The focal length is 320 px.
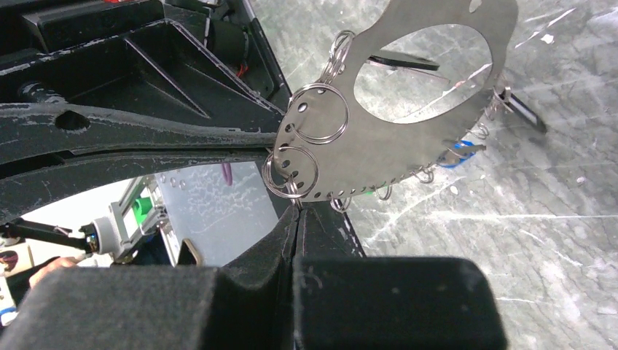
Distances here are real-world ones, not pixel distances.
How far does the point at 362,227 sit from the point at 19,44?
334 millimetres

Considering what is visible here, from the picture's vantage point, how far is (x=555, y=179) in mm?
250

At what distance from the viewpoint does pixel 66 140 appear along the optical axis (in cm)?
10.8

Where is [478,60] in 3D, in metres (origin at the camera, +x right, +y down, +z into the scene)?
(0.144, -0.099, 0.276)

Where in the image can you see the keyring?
(344, 126)

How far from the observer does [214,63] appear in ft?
0.463

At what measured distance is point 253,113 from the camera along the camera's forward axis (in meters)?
0.134

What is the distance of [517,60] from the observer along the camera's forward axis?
10.10 inches

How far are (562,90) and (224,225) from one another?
1.721 ft

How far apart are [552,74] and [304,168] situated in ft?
0.744

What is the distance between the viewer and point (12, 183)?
0.109 meters

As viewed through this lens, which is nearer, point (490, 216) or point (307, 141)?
point (307, 141)

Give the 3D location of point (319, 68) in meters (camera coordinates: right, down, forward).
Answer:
(0.006, -0.132, 0.396)

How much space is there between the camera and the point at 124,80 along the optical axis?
132 mm

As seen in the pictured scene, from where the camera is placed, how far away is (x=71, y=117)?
0.104 metres

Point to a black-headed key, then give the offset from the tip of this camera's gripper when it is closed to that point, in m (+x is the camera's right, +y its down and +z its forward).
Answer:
[521, 109], offset (0.177, -0.071, 0.110)

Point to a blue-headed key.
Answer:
(455, 154)

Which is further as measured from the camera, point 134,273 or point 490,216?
point 490,216
